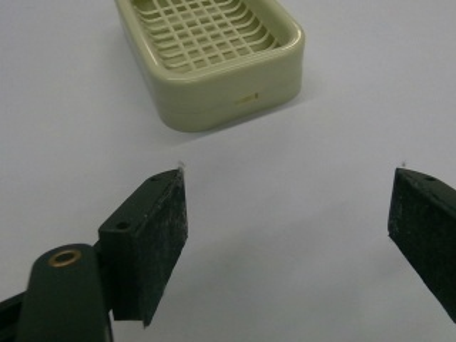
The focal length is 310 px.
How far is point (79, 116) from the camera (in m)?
0.171
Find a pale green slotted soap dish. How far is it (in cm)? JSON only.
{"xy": [217, 49], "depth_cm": 17.8}
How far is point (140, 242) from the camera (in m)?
0.068
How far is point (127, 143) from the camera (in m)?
0.161
